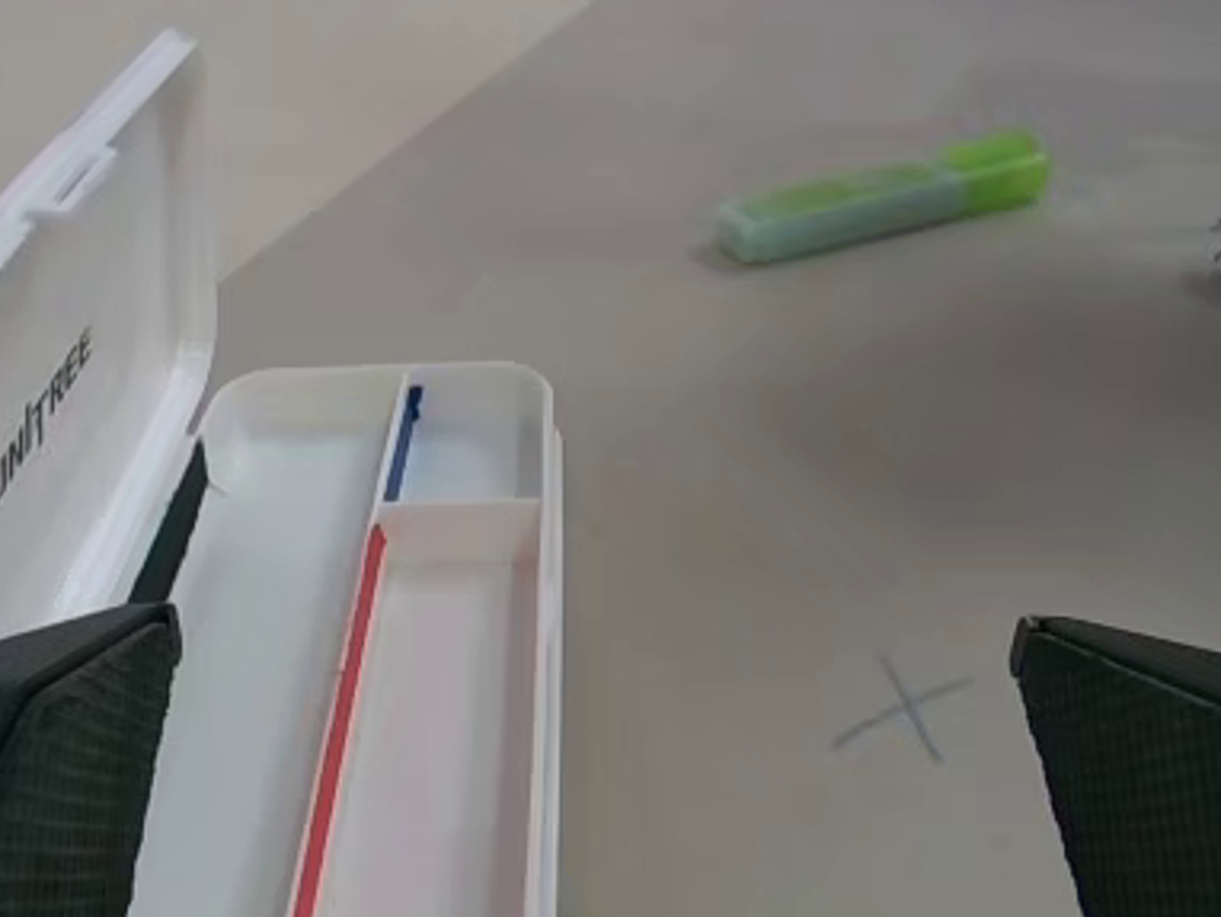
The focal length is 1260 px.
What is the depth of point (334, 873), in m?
0.194
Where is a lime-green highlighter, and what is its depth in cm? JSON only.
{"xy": [995, 170], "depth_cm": 36.4}
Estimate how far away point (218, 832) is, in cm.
20.4
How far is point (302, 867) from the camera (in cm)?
18.8
